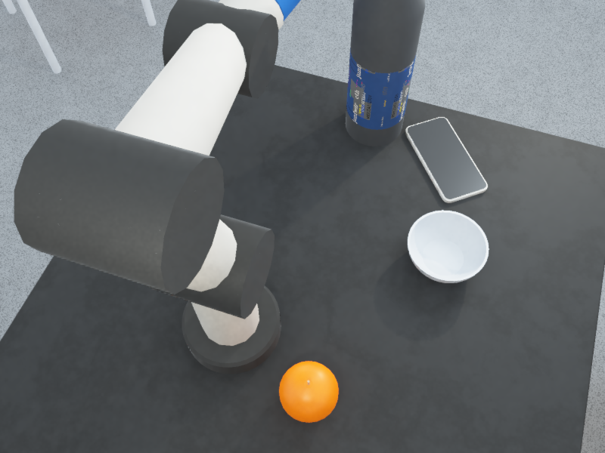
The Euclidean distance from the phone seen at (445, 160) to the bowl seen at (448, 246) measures 143 mm.
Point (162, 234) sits 356 mm from the camera.
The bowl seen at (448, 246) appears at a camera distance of 839 mm.
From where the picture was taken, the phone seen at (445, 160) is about 906 mm away.
